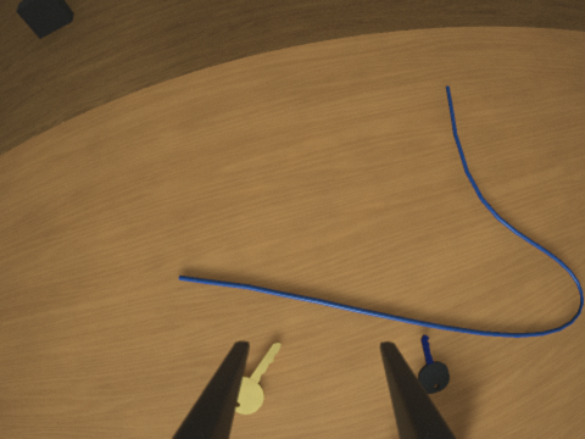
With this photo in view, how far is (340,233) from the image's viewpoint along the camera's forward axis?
0.236 m

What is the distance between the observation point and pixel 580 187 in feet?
0.784

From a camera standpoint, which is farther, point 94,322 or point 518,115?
point 518,115

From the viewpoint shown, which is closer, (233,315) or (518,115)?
(233,315)

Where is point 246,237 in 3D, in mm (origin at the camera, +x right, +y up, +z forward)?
(-32, -12, 237)

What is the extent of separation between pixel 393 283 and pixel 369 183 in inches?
2.95

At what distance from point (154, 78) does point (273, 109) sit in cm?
107.9

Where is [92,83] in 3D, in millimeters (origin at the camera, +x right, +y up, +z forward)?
(-815, 540, 1120)

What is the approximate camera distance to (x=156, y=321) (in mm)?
226

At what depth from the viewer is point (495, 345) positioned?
8.47 inches

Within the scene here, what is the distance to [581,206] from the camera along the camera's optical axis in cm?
23.5

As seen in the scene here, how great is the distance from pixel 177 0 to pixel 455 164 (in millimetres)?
1458

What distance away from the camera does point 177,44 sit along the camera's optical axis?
1139 mm

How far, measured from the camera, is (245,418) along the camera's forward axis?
21.1 centimetres

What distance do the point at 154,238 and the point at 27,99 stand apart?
1.516 metres

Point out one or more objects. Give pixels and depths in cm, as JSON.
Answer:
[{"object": "key", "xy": [252, 385], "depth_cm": 21.2}]

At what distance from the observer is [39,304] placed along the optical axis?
22.9cm
